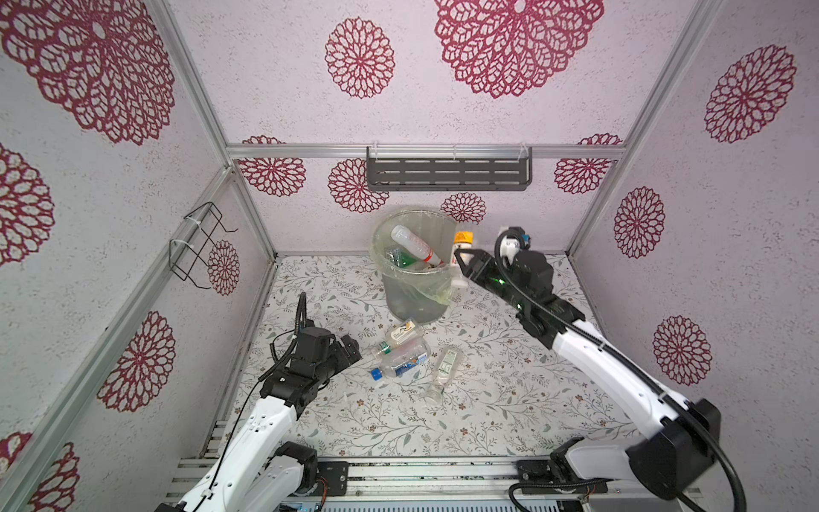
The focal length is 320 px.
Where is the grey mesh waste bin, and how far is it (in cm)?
(410, 305), 103.3 cm
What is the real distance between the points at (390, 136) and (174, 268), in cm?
65.2
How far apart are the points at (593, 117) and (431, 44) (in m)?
0.496
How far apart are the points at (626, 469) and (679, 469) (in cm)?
11.5
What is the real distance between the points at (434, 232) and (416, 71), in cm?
42.5
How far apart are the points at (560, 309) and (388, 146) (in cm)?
66.5
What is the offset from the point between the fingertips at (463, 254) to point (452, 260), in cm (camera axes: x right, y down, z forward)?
-2.8, 1.5, -2.0
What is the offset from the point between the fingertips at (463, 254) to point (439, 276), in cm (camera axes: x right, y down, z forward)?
-5.1, 5.0, 6.1
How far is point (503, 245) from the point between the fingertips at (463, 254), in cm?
10.8
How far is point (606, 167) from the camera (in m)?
1.014
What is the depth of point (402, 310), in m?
1.031
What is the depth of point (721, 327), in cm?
68.9
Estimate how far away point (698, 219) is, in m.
0.746
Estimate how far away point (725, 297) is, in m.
0.683
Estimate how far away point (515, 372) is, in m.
0.928
